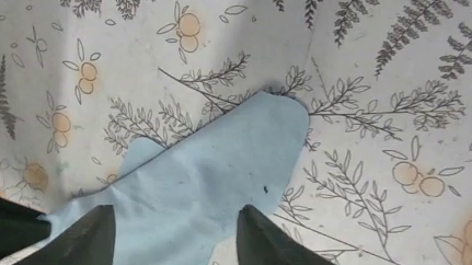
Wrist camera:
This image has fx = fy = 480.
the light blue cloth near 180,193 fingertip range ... 8 cm.
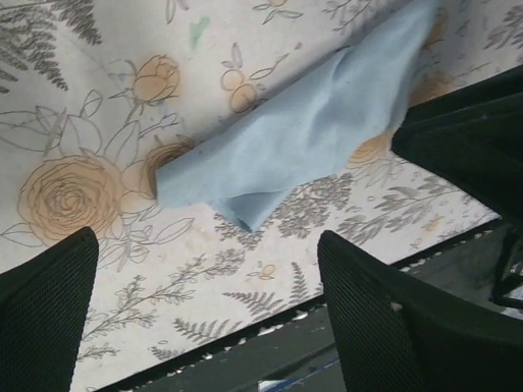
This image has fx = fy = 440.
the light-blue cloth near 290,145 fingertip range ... 6 cm.
